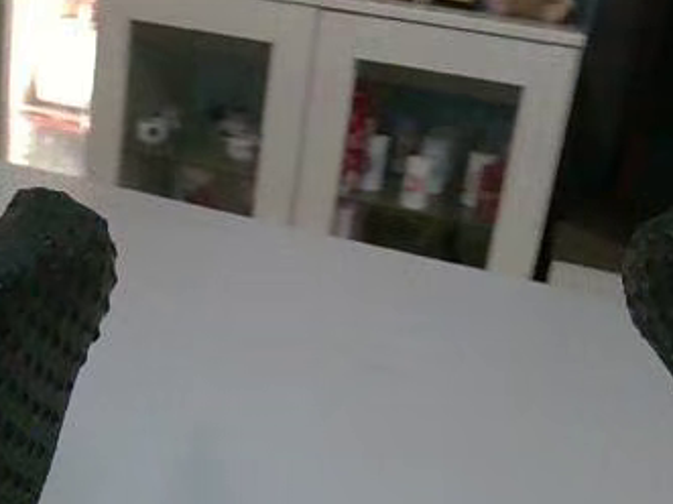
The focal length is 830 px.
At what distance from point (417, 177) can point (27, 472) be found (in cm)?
107.3

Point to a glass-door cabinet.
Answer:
(344, 137)

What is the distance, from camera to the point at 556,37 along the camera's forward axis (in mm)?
995

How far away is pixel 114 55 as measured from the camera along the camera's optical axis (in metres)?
1.155

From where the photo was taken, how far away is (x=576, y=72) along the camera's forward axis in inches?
39.84

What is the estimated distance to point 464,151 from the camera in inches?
44.42

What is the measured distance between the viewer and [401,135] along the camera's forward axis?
3.751ft

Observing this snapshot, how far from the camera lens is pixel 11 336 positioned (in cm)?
7.7

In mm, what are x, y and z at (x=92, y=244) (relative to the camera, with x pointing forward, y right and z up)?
(100, -30, 1)

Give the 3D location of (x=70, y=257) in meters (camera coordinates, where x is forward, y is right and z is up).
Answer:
(0.093, -0.030, 0.000)

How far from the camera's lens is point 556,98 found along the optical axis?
101.6 centimetres

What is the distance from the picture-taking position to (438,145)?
1.131 metres
